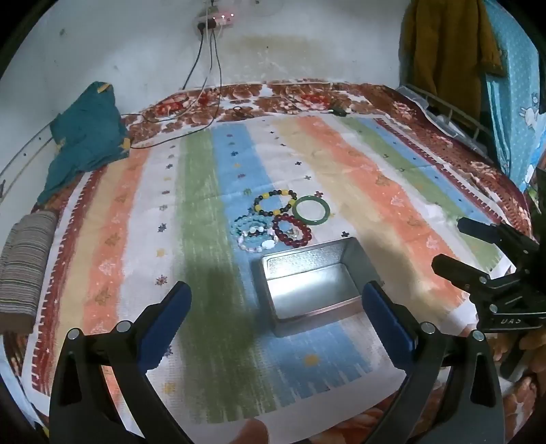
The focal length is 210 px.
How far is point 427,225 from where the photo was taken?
0.390 m

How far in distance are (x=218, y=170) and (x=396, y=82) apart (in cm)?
137.6

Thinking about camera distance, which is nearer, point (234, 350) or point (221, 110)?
point (234, 350)

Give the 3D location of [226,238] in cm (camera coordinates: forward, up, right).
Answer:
(36.3, -2.3, -8.9)

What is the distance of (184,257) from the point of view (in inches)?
12.92

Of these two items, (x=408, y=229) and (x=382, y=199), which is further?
(x=382, y=199)

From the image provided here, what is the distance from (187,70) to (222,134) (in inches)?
19.58

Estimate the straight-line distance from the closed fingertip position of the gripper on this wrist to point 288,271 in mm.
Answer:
178

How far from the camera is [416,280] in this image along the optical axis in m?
0.296

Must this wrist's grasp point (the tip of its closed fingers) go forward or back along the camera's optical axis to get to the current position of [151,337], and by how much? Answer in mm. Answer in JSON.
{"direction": "back", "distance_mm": 67}

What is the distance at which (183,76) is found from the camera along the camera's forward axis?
2.428ft

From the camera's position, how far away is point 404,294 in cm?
27.9

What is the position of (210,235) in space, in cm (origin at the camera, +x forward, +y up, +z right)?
(36.5, -1.8, -11.9)

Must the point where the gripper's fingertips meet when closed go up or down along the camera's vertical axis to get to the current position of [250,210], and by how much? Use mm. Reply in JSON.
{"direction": "up", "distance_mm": 63}

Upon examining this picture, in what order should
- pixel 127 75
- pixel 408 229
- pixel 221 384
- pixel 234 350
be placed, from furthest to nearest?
pixel 127 75 → pixel 408 229 → pixel 234 350 → pixel 221 384

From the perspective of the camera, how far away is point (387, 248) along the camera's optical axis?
1.139 ft

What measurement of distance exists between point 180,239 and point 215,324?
6.87 inches

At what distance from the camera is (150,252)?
1.089 feet

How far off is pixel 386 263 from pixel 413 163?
465mm

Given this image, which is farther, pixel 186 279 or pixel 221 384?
pixel 186 279

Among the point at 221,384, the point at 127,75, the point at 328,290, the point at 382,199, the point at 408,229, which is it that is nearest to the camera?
the point at 221,384

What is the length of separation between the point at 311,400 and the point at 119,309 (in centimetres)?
31.3

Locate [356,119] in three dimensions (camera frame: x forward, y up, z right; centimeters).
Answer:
(78.8, 46.3, 34.9)

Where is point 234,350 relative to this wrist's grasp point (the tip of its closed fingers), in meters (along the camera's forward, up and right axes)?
(0.101, -0.126, -0.053)

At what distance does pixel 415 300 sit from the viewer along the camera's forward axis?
0.884 feet

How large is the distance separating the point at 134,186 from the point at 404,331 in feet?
1.969

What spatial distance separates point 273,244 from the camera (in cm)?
35.8
